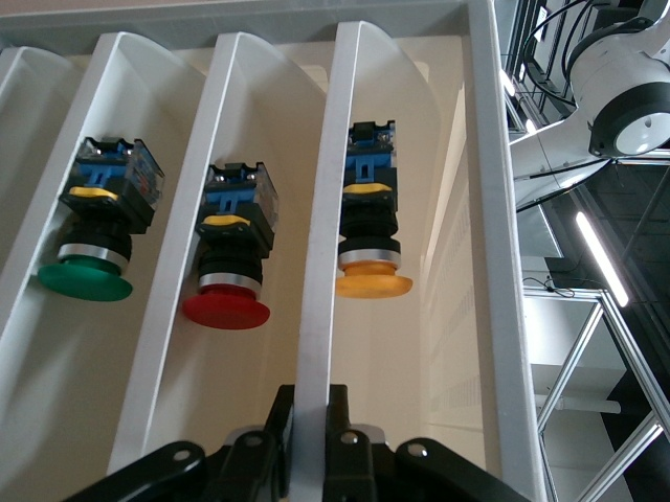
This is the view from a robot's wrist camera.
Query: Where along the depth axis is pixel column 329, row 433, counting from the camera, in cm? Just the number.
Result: 12
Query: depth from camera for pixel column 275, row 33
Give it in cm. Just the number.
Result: 22
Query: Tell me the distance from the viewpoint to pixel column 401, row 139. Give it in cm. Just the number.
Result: 25
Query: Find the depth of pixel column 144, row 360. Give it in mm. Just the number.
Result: 152
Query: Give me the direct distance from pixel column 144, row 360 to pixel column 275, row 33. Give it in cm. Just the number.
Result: 18
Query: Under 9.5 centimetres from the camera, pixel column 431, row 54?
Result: nope
